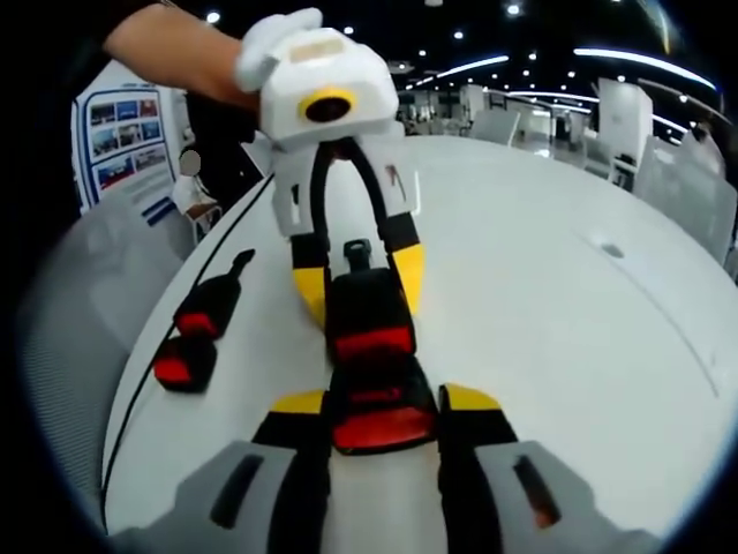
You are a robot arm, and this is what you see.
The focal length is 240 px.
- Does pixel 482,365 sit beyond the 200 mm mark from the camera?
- no
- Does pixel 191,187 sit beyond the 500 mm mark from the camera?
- yes
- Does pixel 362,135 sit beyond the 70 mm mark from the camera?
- yes
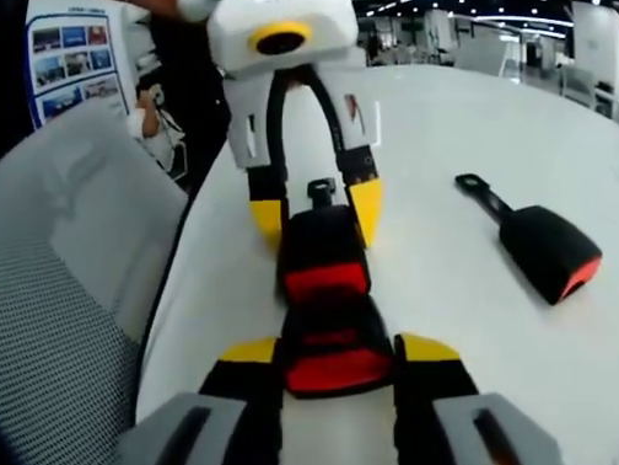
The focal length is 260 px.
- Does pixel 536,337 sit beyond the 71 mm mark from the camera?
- yes
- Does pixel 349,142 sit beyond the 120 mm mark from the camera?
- yes
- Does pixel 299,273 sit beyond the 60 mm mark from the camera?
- yes
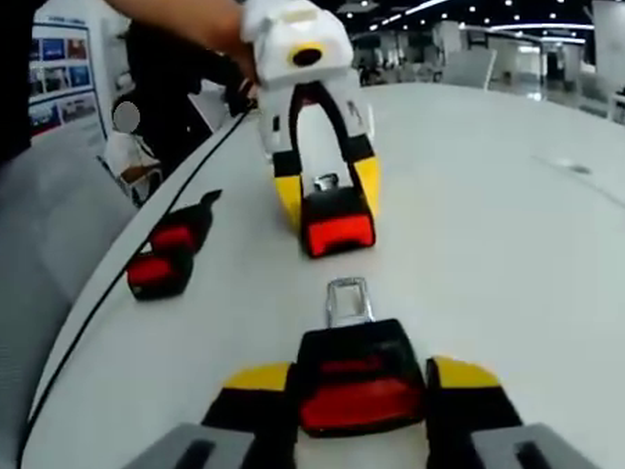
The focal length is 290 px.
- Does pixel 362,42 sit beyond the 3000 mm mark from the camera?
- yes
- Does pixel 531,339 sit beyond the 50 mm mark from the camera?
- yes
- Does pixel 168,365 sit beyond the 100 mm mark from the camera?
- yes
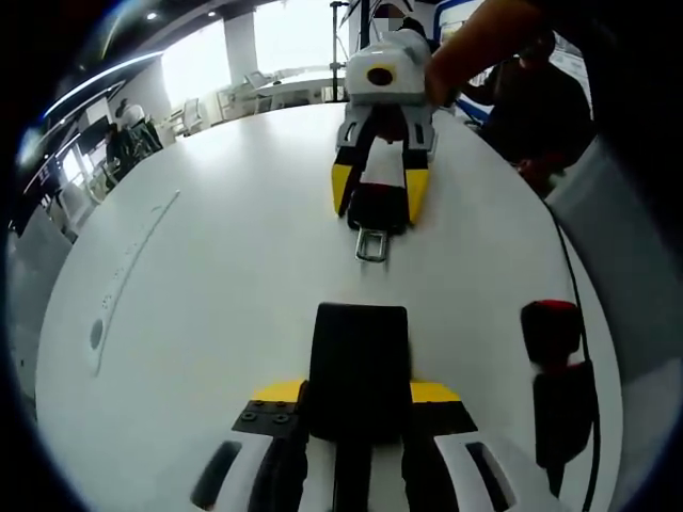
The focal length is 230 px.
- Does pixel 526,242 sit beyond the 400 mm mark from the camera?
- no
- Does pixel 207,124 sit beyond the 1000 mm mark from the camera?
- yes
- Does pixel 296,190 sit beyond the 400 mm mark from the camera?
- no
